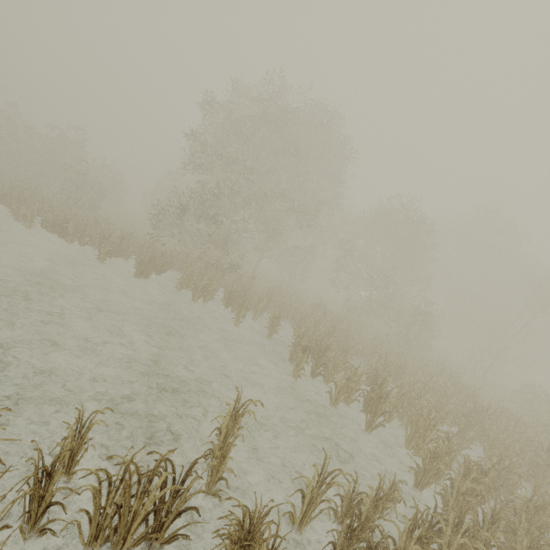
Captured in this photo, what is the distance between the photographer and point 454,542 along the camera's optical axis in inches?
203

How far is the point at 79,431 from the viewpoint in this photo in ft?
14.8

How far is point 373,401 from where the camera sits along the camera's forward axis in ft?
33.7

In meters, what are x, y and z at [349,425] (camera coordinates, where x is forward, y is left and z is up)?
(9.74, -2.63, -5.34)

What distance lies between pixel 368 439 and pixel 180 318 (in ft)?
29.8

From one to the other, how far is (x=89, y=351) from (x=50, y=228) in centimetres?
1268

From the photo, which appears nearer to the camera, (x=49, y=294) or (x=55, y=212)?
(x=49, y=294)

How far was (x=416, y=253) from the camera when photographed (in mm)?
23953

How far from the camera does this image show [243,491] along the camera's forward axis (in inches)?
233

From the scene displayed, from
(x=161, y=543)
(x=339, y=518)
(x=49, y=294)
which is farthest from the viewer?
(x=49, y=294)

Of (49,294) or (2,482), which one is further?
(49,294)

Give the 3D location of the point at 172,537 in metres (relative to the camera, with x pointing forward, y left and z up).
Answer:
(4.19, 1.57, -4.00)

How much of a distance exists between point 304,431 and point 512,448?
24.8 ft

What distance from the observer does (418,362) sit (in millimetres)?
15711

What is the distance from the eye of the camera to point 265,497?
5.99 meters

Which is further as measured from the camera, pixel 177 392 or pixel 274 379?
pixel 274 379

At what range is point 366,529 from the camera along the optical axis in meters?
5.32

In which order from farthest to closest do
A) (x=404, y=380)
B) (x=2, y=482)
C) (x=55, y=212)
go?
(x=55, y=212) → (x=404, y=380) → (x=2, y=482)

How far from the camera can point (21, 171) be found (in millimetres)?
28891

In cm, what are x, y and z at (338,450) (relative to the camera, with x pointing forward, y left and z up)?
(829, -190, -530)

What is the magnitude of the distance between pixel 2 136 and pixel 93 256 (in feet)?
83.3

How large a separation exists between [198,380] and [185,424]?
1.97 metres

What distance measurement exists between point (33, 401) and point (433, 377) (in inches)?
577
